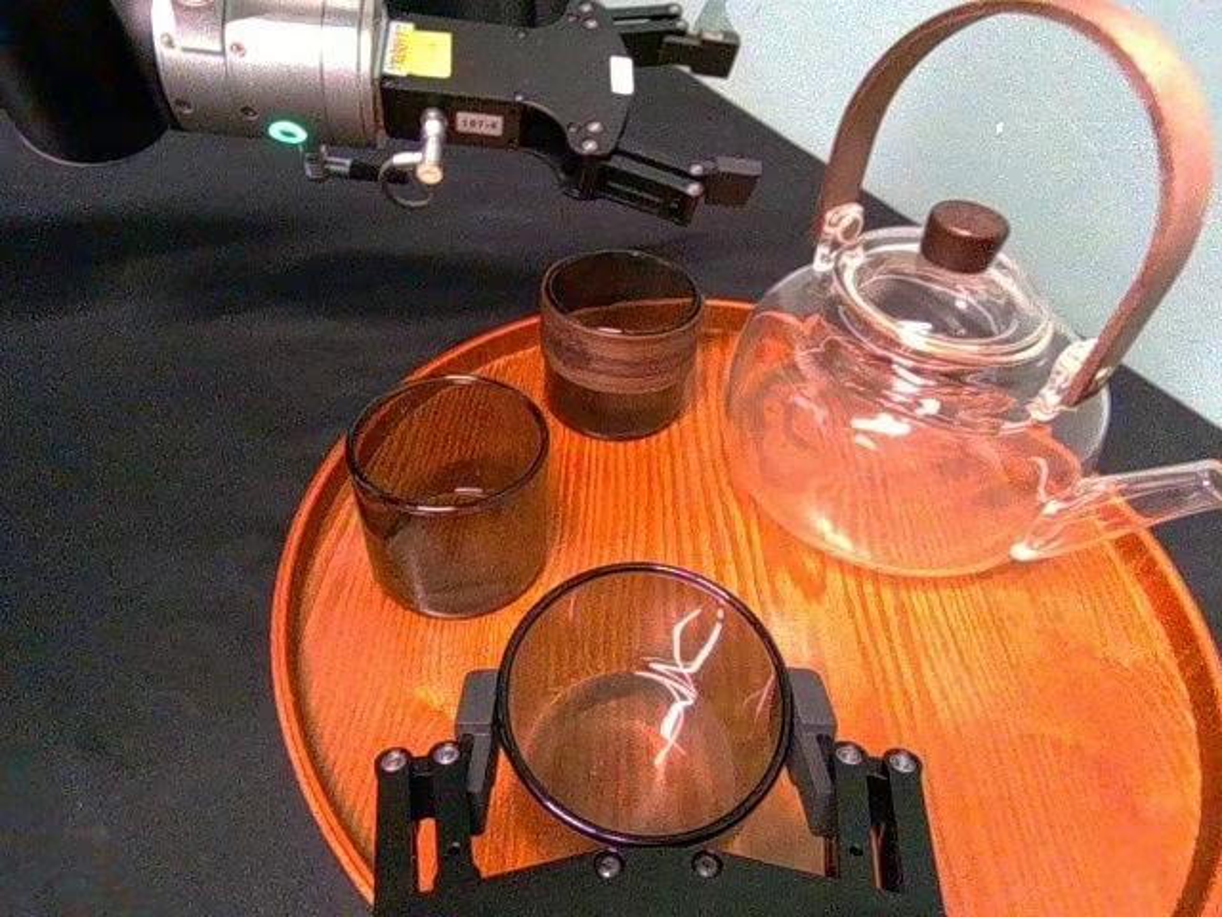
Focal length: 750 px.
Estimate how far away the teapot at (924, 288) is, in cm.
24.9
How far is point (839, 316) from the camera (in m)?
0.276
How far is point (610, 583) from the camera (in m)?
0.189
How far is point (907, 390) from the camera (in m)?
0.256
